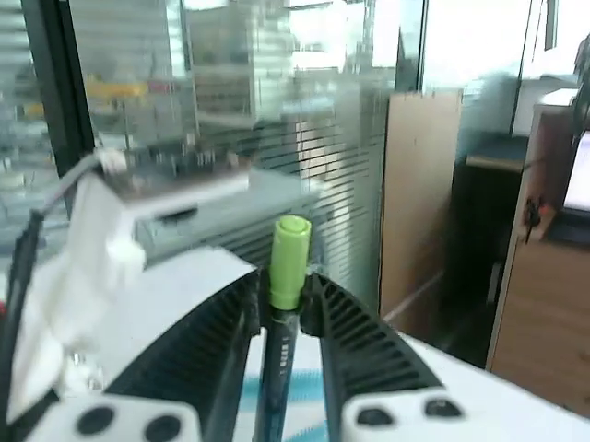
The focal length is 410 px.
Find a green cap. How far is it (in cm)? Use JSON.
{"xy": [291, 229], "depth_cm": 12.5}
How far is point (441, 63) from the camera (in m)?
1.40
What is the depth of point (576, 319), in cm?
115.7
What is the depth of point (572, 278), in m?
1.13
